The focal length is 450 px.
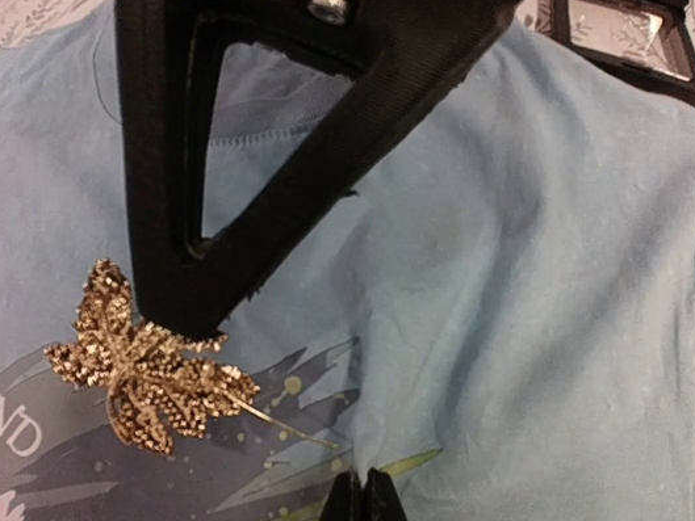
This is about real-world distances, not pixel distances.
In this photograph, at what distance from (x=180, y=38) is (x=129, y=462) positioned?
0.369 ft

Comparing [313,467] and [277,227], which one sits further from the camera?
[313,467]

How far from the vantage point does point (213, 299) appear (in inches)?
3.11

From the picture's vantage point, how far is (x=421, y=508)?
0.098 meters

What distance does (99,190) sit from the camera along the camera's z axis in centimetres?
15.6

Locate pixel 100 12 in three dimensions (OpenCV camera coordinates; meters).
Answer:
(-0.150, -0.150, 0.215)

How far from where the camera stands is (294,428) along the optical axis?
111 mm

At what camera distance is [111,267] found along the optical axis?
8.1cm

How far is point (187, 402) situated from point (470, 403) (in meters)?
0.068

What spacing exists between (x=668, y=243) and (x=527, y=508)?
90 millimetres

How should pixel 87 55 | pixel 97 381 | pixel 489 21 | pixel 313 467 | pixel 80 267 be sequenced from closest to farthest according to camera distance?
pixel 489 21 → pixel 97 381 → pixel 313 467 → pixel 80 267 → pixel 87 55

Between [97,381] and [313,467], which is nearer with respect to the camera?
[97,381]

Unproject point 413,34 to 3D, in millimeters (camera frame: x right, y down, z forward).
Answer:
(9, -32, 57)

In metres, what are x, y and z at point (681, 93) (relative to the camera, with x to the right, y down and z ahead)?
(0.135, -0.068, 0.138)

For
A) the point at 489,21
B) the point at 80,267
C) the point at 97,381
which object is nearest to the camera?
the point at 489,21

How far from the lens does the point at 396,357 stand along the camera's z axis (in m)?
0.115

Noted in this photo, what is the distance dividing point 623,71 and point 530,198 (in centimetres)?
8.0

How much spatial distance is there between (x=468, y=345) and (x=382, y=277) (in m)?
0.030

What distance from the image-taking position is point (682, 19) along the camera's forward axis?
6.01 inches

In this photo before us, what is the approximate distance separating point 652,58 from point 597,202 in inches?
3.82

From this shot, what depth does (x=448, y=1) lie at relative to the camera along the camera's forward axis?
2.14 inches

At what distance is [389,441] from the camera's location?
0.107m

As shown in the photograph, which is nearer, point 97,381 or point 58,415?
point 97,381
